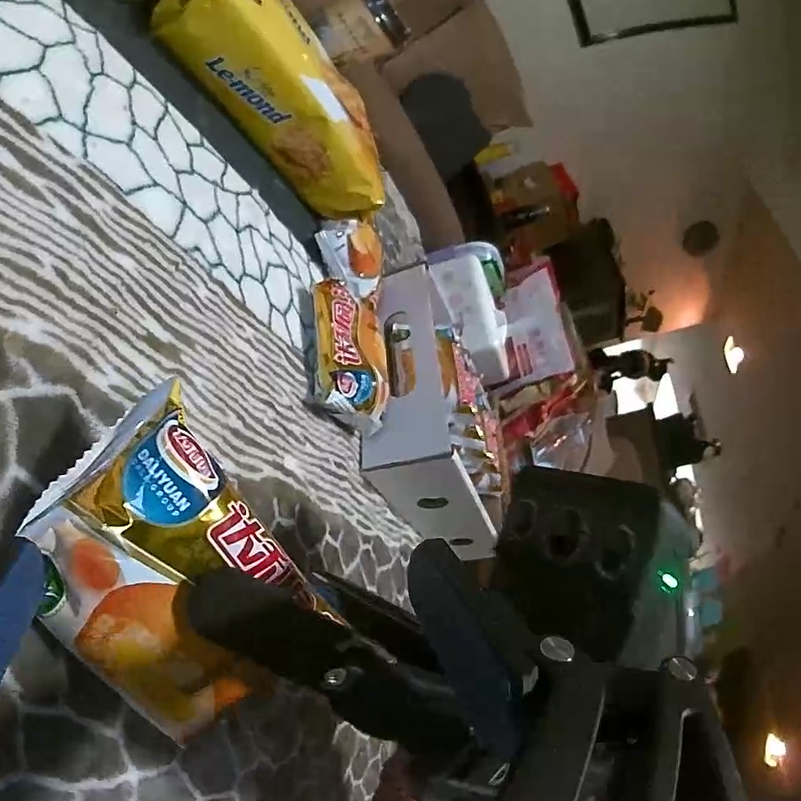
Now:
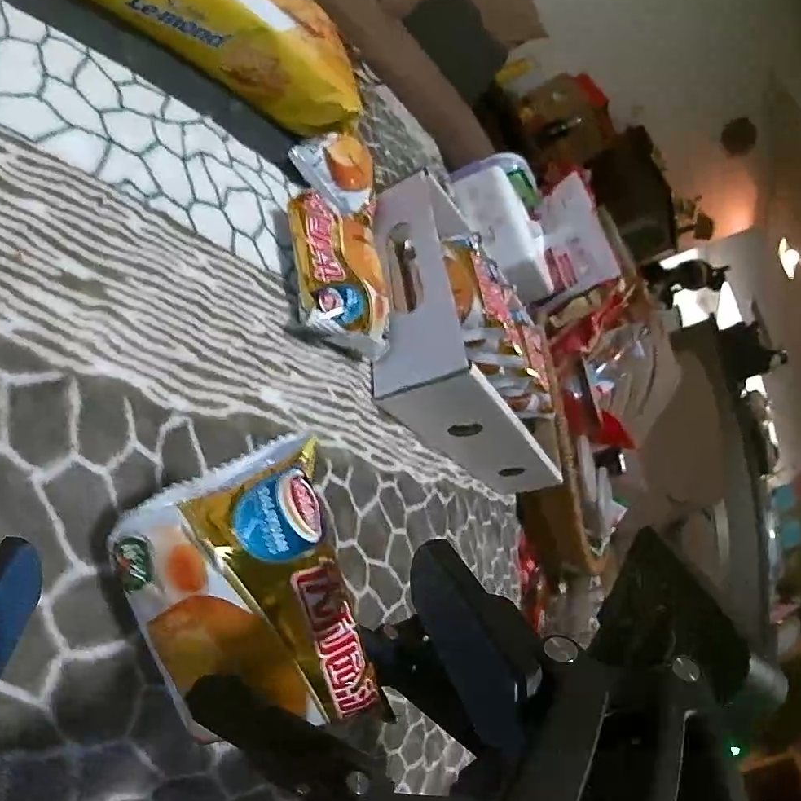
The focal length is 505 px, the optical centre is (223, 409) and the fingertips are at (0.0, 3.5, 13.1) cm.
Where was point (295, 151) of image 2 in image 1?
[322, 233]
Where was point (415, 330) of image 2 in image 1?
[405, 413]
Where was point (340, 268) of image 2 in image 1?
[357, 354]
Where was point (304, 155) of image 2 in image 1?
[330, 239]
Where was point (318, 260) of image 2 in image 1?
[339, 344]
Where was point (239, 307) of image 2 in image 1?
[272, 380]
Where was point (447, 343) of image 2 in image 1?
[435, 430]
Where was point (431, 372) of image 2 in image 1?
[419, 453]
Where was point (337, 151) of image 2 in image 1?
[357, 240]
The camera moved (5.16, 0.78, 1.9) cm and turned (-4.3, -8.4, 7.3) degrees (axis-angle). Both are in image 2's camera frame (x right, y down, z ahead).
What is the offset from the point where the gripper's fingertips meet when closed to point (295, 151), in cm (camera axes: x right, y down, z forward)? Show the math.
Match in image 1: (322, 233)
Lens distortion: large, but it mostly cancels out here
With the camera's turn undone = (322, 233) rotated by (4.3, 8.4, -7.3) degrees = (378, 165)
Shift in x = 378 - 295 = 83 px
Pixels from centre = 378 - 223 = 155 px
Depth = (focal length * move right - pixels from centre * move ahead) / shift = (505 * 5.16 - 155 * 1.9) / 83 = (2605.8 - 294.5) / 83 = 2311.3 / 83 = 27.8 cm
Right of the camera: about 4.4 cm
Down from the camera: about -15.8 cm
Offset = (right, down, depth) - fingertips = (4.4, -15.8, 27.8) - (0.0, 3.5, 13.1) = (4.4, -19.3, 14.7) cm
Between the fingers? no
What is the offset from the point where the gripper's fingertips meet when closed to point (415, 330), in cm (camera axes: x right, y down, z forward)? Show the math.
Match in image 1: (405, 413)
Lens distortion: small
With the camera's turn undone = (405, 413) rotated by (4.3, 8.4, -7.3) degrees = (491, 344)
Shift in x = 491 - 415 = 76 px
Pixels from centre = 491 - 223 = 268 px
Depth = (focal length * move right - pixels from centre * move ahead) / shift = (505 * 5.16 - 268 * 1.9) / 76 = (2605.8 - 509.2) / 76 = 2096.6 / 76 = 27.6 cm
Right of the camera: about 11.1 cm
Down from the camera: about -4.6 cm
Offset = (right, down, depth) - fingertips = (11.1, -4.6, 27.6) - (0.0, 3.5, 13.1) = (11.1, -8.1, 14.5) cm
Between the fingers? no
